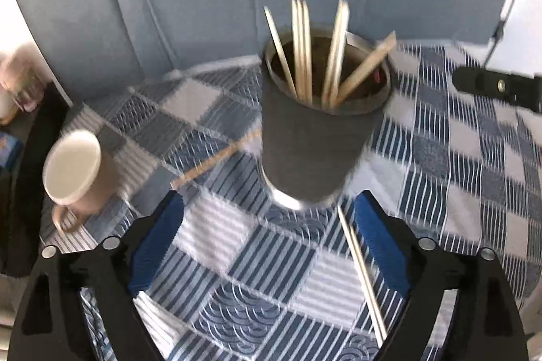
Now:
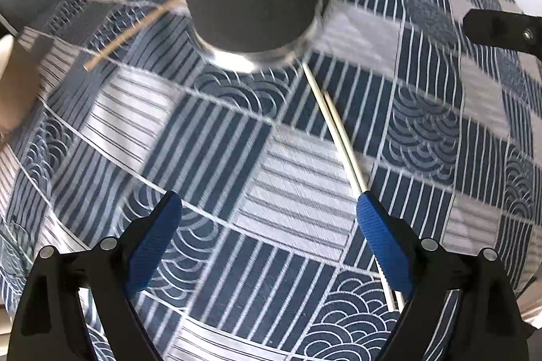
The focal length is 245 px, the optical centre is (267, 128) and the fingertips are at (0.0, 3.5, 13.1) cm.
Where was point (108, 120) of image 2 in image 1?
[197, 234]
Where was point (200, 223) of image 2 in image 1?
[269, 307]
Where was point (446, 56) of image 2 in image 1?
[437, 187]
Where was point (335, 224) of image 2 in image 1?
[351, 306]
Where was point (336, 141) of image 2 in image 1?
[354, 259]
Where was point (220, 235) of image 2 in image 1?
[281, 313]
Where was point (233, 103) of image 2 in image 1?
[292, 233]
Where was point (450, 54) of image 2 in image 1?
[441, 184]
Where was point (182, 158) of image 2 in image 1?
[258, 266]
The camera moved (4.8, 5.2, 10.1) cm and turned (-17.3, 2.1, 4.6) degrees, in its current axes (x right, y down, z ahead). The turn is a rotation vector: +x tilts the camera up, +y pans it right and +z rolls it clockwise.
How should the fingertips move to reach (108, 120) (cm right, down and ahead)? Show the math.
In image 1: (197, 234)
Lens distortion: too large to triangulate
Estimated depth: about 17.1 cm
Right of the camera: about -13.2 cm
Down from the camera: about -0.6 cm
Offset = (right, down, depth) - fingertips = (-13.2, -0.6, 17.1) - (0.0, 3.5, 13.1) = (-13.2, -4.1, 4.0) cm
Is that point where the fingertips would close? no
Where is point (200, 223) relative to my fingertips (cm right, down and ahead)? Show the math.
In image 1: (269, 307)
Lens distortion: too large to triangulate
Estimated depth: about 14.6 cm
Right of the camera: about -4.3 cm
Down from the camera: about 6.2 cm
Offset = (right, down, depth) - fingertips = (-4.3, 6.2, 14.6) - (0.0, 3.5, 13.1) = (-4.3, 2.7, 1.5) cm
Is that point where the fingertips would close? no
